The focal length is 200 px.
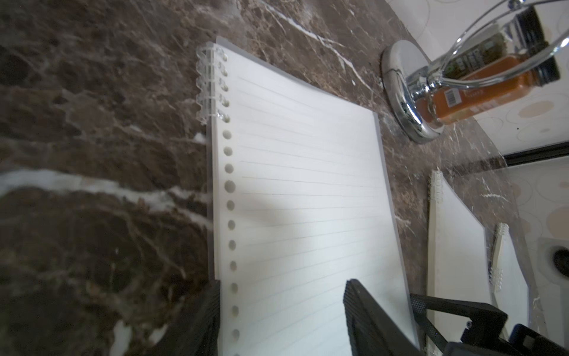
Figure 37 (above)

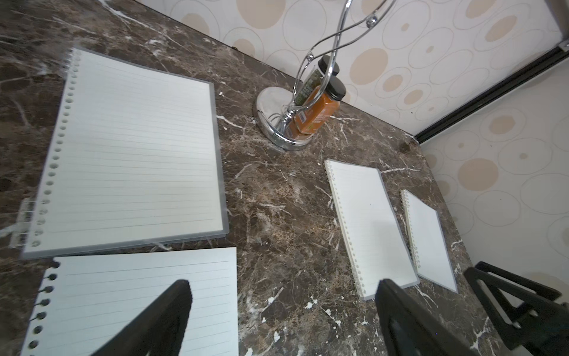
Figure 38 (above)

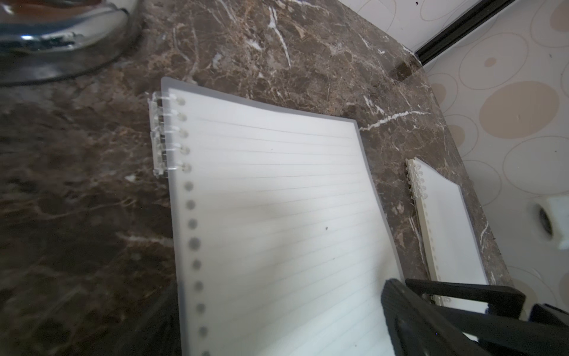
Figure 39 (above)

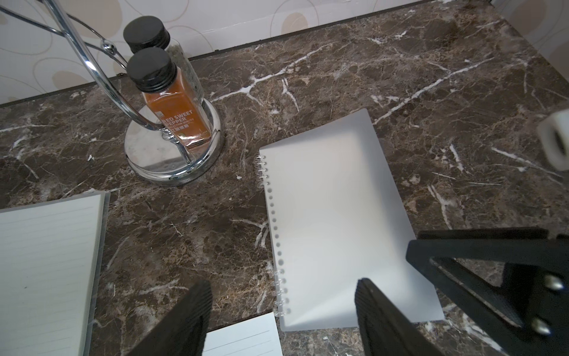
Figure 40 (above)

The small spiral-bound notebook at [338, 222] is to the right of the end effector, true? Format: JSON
{"answer": true}

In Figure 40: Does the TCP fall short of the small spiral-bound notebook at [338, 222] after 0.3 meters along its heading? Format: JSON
{"answer": false}

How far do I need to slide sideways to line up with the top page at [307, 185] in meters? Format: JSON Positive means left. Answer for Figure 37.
{"left_m": -0.020}

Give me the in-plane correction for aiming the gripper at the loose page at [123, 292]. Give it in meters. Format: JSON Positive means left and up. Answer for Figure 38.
{"left_m": 0.161, "up_m": -0.100}

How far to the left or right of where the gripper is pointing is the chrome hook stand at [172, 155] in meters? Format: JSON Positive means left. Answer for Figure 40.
{"left_m": 0.154}

